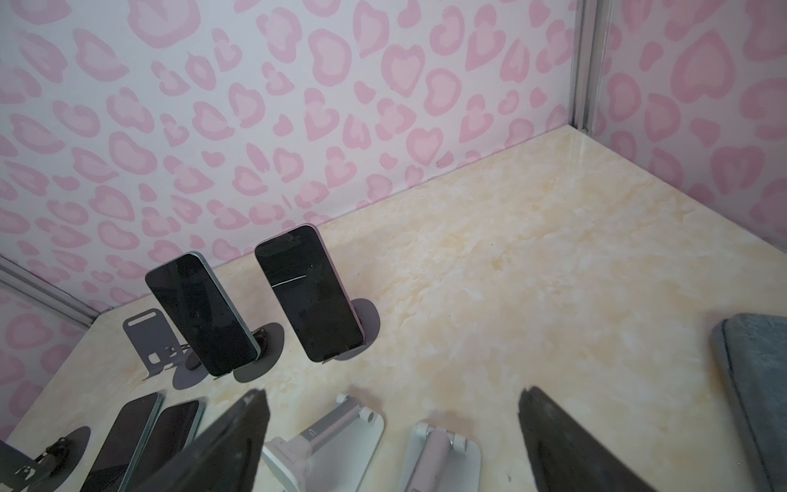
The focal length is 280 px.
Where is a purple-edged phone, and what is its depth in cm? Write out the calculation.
Location: (293, 258)
Endpoints: (282, 234), (337, 354)
Span in pixels = √((337 - 282)² + (354 - 234)²) = 132 px
Physical span ≈ 14.4 cm
Distance from the camera = focal length · physical span / span in pixels = 280 · 14.4 / 132 = 30.5 cm
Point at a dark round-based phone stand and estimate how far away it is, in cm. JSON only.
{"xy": [269, 335], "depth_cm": 42.1}
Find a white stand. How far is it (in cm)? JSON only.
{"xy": [460, 477], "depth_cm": 23.5}
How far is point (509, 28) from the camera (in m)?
0.445
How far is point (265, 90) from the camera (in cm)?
45.6
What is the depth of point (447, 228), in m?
0.444
